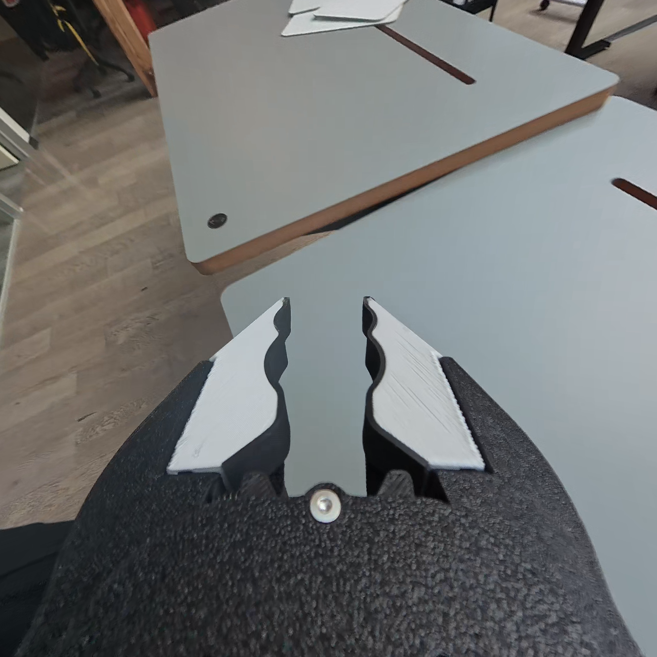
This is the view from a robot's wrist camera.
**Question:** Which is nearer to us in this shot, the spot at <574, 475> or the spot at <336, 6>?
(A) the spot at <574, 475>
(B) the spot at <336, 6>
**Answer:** A

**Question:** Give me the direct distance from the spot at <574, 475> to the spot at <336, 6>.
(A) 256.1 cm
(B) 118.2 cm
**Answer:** B

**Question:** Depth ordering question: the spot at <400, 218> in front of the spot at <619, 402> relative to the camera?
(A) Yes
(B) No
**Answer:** B

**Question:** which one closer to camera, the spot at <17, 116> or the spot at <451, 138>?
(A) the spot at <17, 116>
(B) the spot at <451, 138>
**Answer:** B

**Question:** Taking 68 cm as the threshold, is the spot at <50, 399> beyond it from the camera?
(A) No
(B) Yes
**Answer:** B

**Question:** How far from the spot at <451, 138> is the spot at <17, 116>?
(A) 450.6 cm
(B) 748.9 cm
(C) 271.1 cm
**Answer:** A

